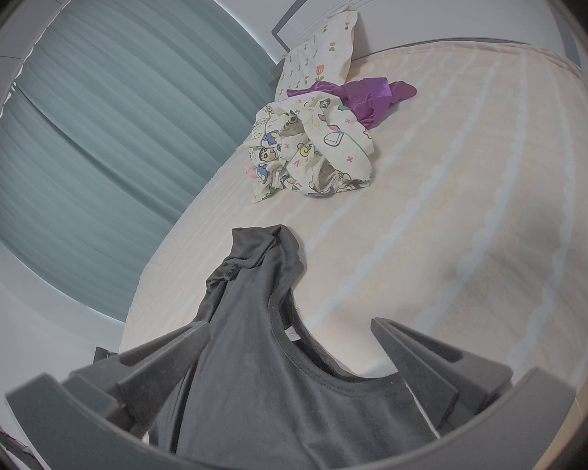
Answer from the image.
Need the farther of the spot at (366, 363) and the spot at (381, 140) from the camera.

The spot at (381, 140).

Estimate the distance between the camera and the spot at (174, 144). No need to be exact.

112 centimeters.

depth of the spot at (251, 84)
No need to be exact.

117 centimeters.

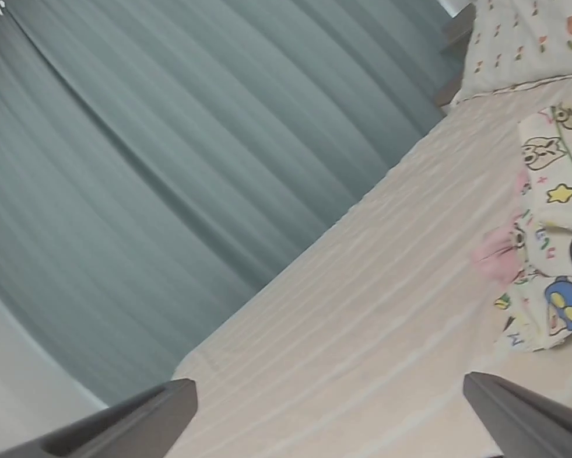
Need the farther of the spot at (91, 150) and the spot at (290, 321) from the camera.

The spot at (91, 150).

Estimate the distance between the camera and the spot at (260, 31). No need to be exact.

123 centimeters.

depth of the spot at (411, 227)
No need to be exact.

57 centimeters.

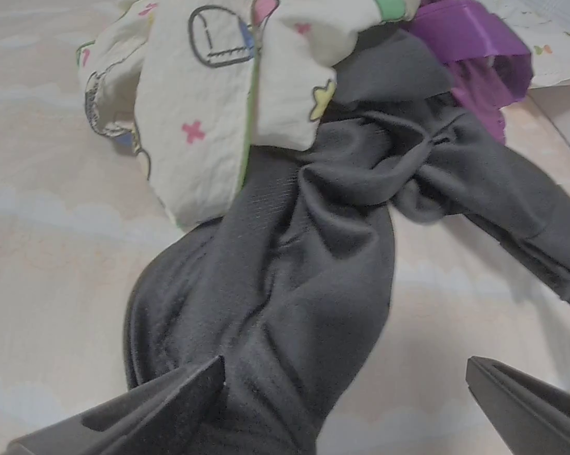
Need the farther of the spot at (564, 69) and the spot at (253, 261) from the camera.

The spot at (564, 69).

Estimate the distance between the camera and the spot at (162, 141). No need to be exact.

8 centimeters.

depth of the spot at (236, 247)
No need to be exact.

9 centimeters.

